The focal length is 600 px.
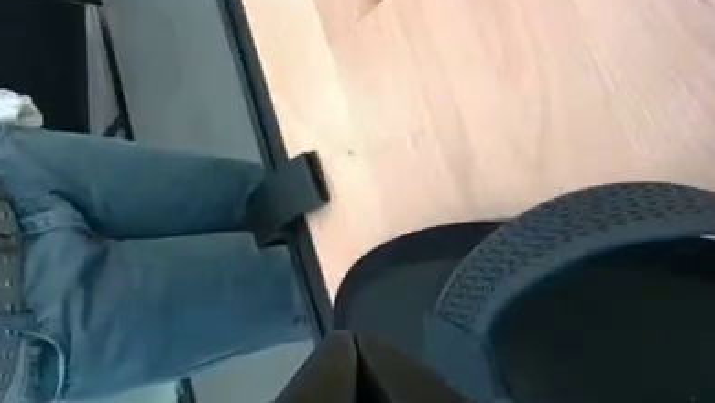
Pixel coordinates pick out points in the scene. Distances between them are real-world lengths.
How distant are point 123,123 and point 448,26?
218.6cm

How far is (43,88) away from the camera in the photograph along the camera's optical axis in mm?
2219

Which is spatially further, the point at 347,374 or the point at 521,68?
the point at 521,68

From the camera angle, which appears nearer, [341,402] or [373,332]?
[341,402]

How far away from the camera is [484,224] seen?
197 mm

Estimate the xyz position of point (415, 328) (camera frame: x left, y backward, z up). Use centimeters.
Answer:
(-2.0, -21.4, -4.6)

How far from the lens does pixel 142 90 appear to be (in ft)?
6.74

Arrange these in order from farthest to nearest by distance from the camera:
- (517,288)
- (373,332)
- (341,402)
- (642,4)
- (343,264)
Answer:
(343,264), (373,332), (642,4), (517,288), (341,402)

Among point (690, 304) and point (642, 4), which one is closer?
point (690, 304)

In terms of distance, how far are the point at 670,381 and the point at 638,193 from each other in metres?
0.05

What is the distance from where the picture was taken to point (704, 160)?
0.17 m

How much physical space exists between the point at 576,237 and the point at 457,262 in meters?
0.07

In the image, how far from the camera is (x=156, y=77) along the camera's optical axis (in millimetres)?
1973

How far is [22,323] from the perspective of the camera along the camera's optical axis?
56.9 cm

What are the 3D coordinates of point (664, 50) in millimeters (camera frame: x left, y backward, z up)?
(-83, -175, 41)

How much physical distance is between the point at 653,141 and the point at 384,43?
0.355 feet

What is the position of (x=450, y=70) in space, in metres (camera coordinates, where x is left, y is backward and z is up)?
(-0.032, -0.222, 0.047)

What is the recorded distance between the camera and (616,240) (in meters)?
0.13

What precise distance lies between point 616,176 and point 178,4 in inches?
73.75

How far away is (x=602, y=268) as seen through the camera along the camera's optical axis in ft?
0.53

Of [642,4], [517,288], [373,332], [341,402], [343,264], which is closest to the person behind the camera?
[341,402]

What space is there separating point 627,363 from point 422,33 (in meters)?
0.14

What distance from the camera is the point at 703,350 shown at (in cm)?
14.9
